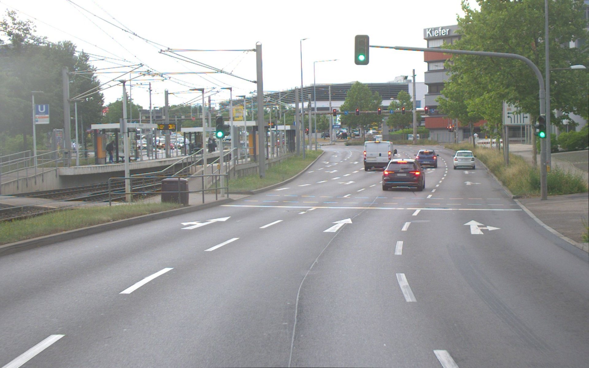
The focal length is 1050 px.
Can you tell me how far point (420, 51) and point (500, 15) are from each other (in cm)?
1057

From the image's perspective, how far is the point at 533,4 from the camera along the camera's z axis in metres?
45.9

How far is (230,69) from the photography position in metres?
57.3

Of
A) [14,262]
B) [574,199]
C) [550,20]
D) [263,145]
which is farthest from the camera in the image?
[263,145]

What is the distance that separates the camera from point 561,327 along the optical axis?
1017 centimetres

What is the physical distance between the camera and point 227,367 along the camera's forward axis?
25.9 ft

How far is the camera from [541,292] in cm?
1292

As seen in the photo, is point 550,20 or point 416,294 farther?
point 550,20

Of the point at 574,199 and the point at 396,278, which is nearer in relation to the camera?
the point at 396,278

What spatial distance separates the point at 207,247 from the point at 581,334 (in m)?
10.0

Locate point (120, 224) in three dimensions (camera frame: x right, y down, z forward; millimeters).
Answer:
(-3766, 955, 23026)

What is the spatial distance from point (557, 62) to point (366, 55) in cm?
1227

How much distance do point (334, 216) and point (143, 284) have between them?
16168 millimetres

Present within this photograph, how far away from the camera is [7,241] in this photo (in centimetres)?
1766

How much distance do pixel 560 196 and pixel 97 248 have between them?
2476cm

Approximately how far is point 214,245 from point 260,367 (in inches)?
453

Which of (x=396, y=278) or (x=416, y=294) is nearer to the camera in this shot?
(x=416, y=294)

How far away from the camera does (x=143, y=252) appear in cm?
1790

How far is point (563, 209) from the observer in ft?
106

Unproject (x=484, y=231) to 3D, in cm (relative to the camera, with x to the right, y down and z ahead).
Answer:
(432, 115, 2371)

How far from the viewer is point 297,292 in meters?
12.6

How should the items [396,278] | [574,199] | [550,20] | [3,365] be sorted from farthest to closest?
[550,20]
[574,199]
[396,278]
[3,365]

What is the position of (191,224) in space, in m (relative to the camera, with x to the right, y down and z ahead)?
(-2.40, 1.04, 25.06)
